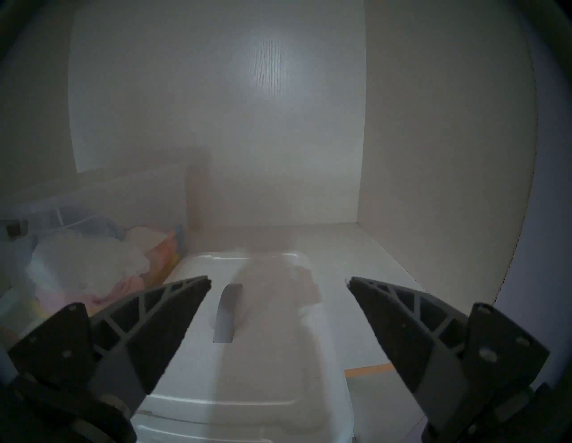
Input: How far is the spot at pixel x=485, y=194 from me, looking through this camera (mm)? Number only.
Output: 256
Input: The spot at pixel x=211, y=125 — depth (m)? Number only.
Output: 0.624
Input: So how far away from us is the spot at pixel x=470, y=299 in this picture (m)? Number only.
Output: 0.281
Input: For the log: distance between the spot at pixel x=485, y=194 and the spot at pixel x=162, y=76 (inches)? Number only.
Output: 31.5
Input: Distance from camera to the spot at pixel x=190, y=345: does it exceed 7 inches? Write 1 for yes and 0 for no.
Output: 1
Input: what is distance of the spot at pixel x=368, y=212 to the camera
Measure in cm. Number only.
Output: 65.1
